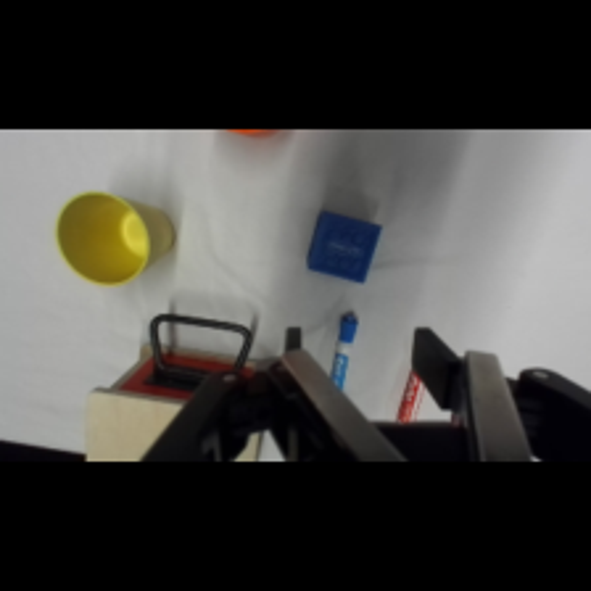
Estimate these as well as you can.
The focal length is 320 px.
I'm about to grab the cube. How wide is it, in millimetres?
57 millimetres.
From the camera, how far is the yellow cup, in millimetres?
321 millimetres.
